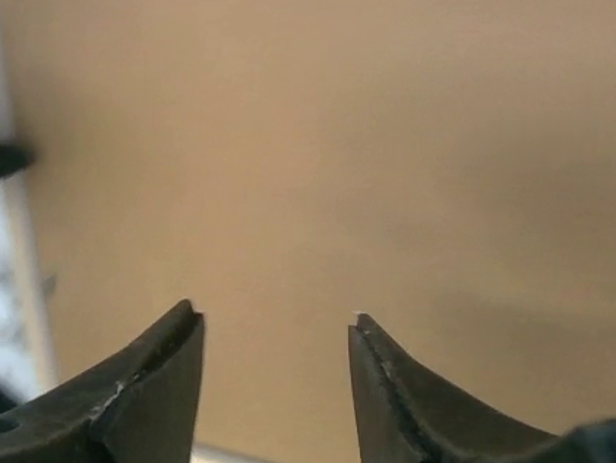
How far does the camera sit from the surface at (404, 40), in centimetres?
about 22.3 cm
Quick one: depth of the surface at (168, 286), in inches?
about 12.7 in
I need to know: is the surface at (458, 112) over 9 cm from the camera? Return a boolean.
true
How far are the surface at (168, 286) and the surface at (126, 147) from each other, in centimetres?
about 8.3 cm
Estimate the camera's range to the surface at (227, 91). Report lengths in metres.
about 0.277 m
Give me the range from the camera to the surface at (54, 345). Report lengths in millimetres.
about 403 mm
